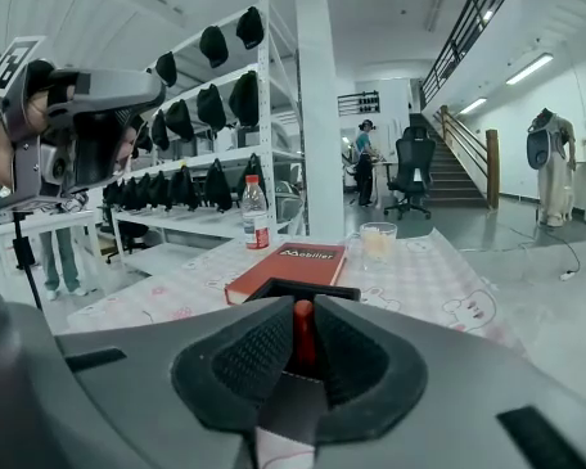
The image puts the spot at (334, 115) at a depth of 1.159 meters.
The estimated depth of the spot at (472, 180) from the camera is 2.628 meters.
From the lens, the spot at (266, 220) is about 0.508 meters away.
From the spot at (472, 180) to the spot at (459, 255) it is 3.788 meters.
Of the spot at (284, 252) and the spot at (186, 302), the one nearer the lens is the spot at (186, 302).
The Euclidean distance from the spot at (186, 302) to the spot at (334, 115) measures 1.343 meters.
